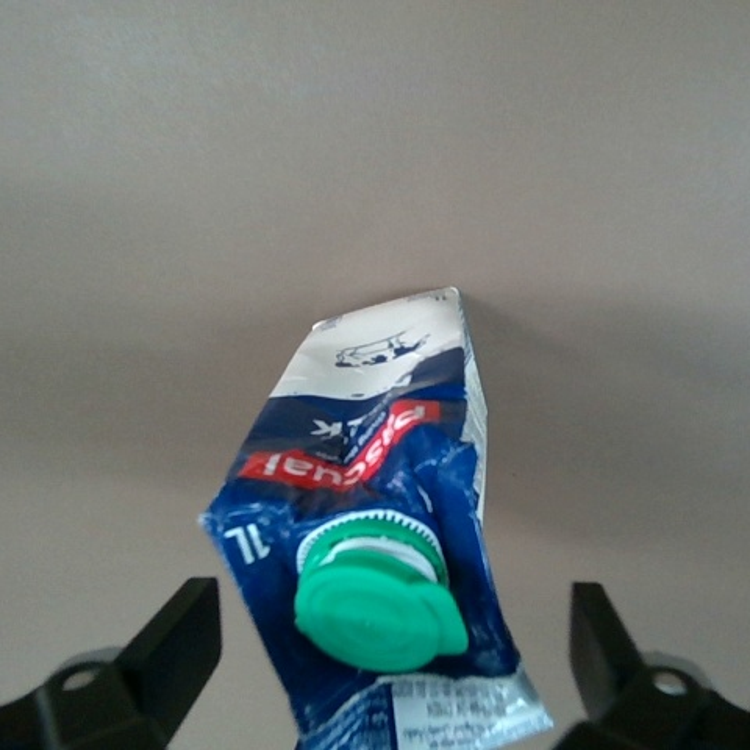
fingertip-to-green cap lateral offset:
Left by 2 mm.
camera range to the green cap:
120 mm.
